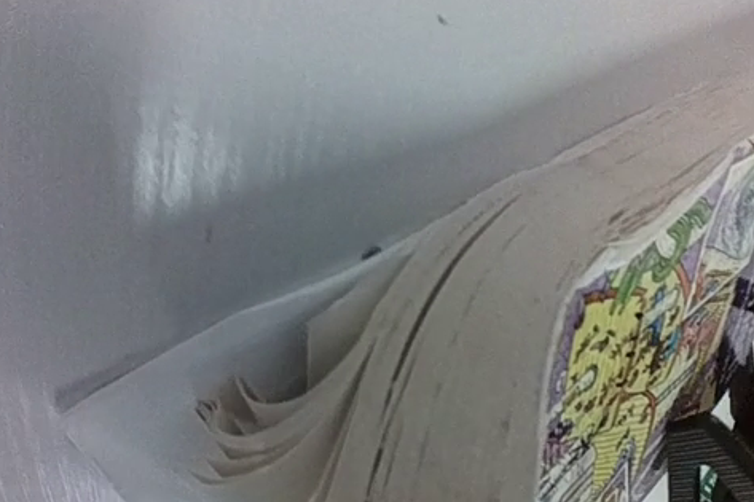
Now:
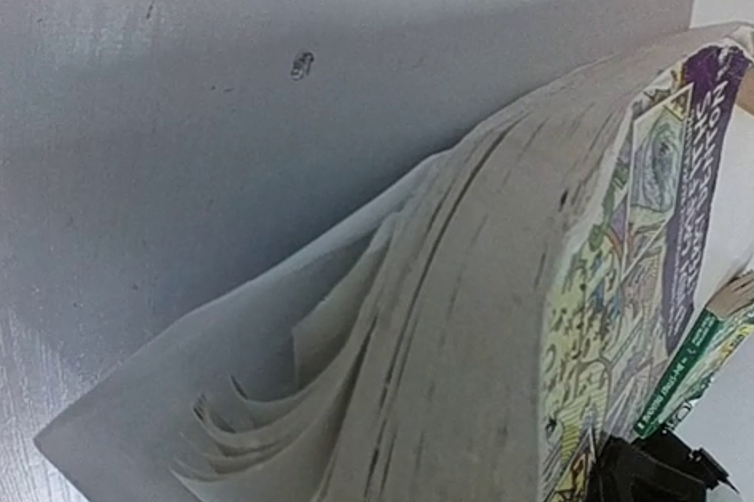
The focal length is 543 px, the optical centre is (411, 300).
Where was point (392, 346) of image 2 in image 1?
moved
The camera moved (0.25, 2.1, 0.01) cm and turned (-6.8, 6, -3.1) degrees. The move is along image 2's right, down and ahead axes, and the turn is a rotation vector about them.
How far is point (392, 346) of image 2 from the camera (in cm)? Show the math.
Same point in image 1: it moved, so can't triangulate
Depth by eye ≈ 6.5 cm
